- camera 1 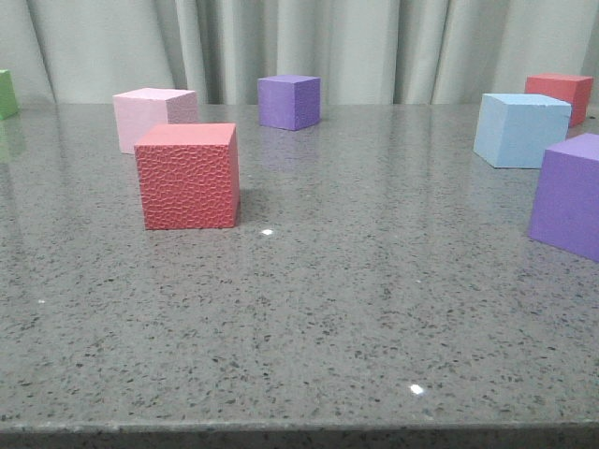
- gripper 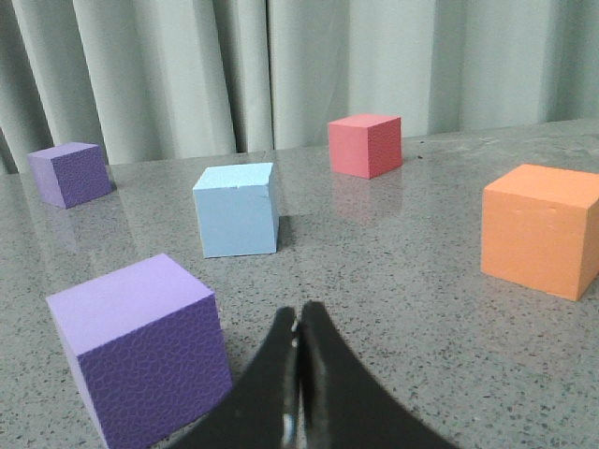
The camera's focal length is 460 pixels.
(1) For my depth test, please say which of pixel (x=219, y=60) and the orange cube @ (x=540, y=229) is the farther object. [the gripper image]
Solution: Pixel (x=219, y=60).
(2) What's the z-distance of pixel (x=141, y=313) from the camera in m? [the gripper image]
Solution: 0.203 metres.
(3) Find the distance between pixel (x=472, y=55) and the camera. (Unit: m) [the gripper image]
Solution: 0.684 metres.
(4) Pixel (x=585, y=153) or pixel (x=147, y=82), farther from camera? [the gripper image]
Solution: Pixel (x=147, y=82).
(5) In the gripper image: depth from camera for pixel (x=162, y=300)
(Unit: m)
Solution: 0.211 metres.
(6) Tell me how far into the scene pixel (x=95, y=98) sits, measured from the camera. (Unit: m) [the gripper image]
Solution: 0.725 metres.
